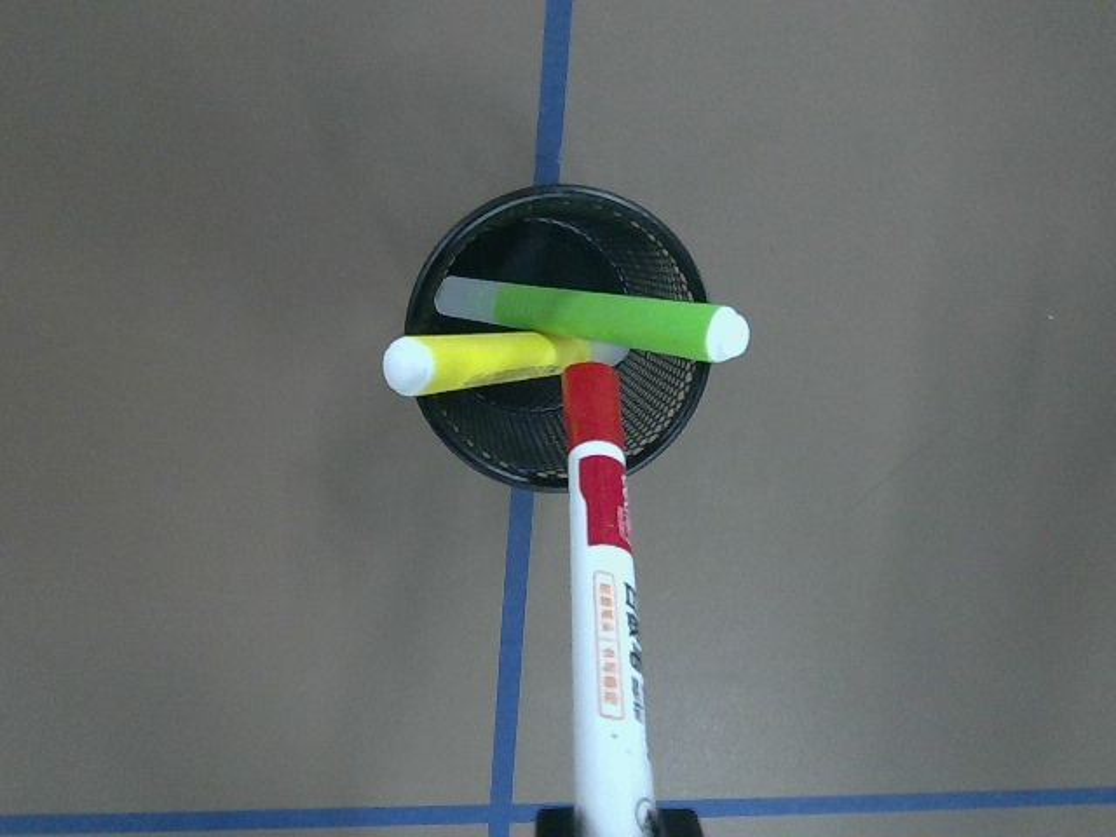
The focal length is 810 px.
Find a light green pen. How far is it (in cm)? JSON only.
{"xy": [707, 332], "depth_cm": 19.3}
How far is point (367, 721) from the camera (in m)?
0.357
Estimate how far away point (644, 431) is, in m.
0.261
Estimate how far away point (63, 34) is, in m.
0.284
